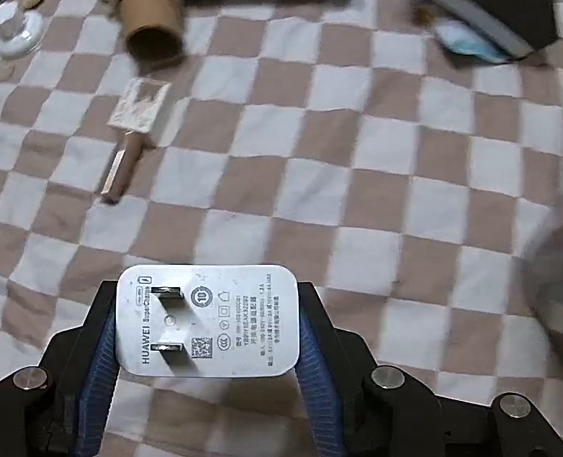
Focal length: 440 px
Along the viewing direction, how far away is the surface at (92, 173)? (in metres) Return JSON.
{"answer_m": 0.274}
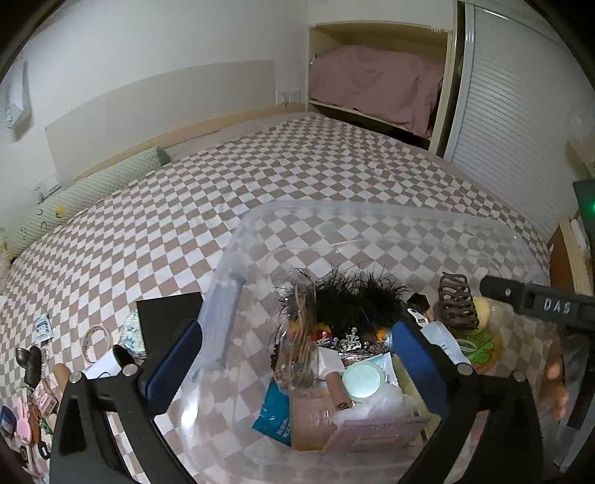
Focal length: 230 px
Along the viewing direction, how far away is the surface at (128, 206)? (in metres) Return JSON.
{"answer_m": 0.602}
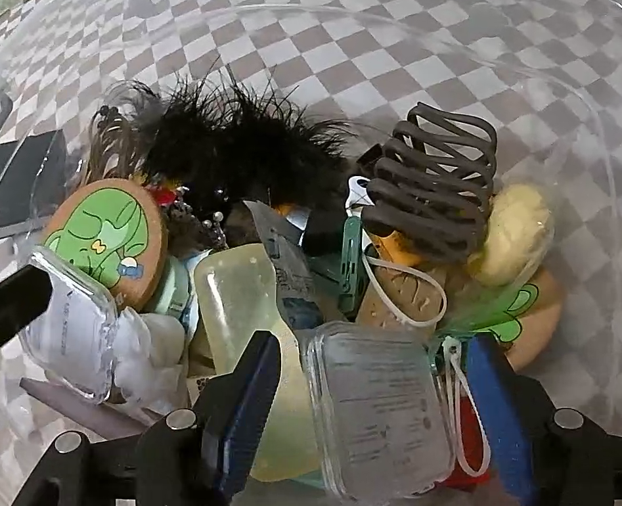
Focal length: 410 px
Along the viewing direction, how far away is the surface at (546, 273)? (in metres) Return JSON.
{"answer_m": 0.178}
